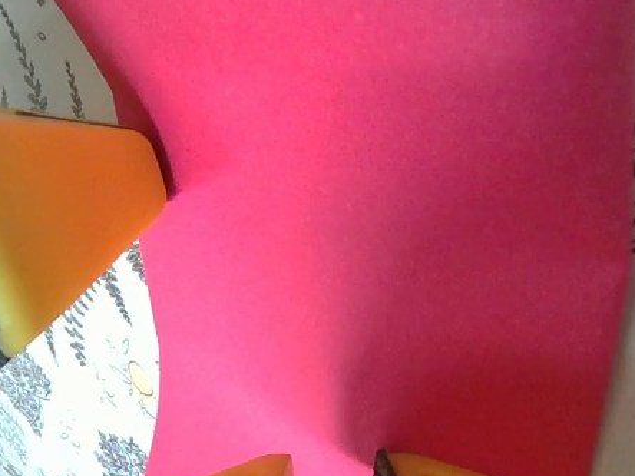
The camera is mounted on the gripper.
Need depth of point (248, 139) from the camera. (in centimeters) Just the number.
8.7
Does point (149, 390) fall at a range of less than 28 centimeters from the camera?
Yes.
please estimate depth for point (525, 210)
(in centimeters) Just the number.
6.0
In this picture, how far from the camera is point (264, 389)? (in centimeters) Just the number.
10.7
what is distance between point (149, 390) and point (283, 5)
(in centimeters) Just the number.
10.7
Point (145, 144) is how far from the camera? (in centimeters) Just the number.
10.1
